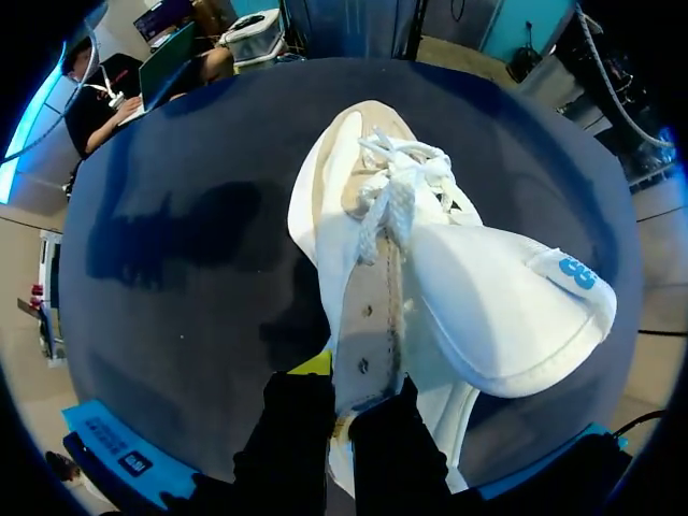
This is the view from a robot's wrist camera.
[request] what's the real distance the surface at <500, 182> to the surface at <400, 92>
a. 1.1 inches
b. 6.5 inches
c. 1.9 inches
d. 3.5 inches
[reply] b.
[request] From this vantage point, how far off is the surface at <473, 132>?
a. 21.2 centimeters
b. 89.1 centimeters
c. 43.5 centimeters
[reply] a.
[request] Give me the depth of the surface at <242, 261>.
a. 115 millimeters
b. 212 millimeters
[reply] b.
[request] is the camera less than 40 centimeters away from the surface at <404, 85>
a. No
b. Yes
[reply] b.
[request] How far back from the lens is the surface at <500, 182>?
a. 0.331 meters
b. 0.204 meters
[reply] b.
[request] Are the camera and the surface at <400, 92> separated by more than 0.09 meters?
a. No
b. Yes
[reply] b.
